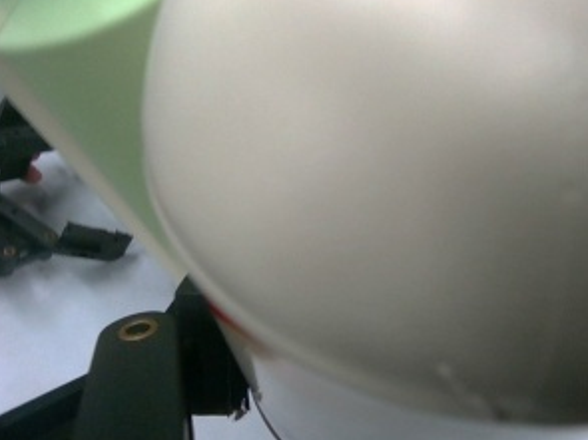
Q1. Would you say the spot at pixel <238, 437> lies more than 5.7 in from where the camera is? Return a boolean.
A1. True

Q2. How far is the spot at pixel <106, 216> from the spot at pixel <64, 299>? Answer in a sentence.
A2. The real-world distance between the spot at pixel <106, 216> and the spot at pixel <64, 299> is approximately 67 mm.

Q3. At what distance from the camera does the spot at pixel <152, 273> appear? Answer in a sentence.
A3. The camera sees the spot at pixel <152, 273> at a depth of 302 mm.

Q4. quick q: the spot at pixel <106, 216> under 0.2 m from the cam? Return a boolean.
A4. False

